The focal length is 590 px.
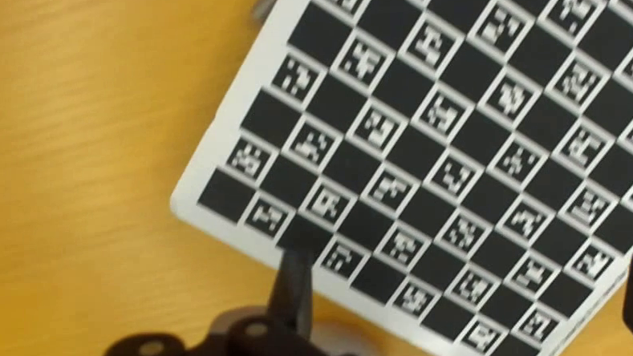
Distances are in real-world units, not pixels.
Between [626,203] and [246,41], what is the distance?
0.183 metres

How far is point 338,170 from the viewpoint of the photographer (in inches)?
10.09

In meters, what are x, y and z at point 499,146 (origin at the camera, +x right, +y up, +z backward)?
(0.079, 0.014, -0.248)

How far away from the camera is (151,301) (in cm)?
30.9

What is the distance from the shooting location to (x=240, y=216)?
0.267m

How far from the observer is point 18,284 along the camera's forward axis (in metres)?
0.314

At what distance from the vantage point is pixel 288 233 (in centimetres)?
26.8

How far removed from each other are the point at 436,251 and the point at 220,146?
0.108 meters

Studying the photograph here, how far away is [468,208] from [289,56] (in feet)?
0.337

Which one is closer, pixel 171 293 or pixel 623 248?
pixel 623 248

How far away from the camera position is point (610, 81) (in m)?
0.235

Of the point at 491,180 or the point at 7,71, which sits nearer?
the point at 491,180

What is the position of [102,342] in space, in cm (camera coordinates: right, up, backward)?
(-11.3, -8.8, -32.0)

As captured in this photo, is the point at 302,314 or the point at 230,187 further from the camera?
the point at 230,187

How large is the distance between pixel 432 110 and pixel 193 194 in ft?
0.361

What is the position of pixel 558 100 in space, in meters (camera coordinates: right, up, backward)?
(0.101, 0.032, -0.239)

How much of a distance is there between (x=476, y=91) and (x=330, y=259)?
0.327ft

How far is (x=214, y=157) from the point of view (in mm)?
258

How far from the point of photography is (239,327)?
0.115m

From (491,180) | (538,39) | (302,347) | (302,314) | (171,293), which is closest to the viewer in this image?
(302,347)

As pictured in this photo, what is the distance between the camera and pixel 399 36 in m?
0.235

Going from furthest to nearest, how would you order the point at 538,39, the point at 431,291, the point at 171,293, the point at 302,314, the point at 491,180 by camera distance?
the point at 171,293
the point at 431,291
the point at 491,180
the point at 538,39
the point at 302,314

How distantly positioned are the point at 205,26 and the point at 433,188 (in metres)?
0.122
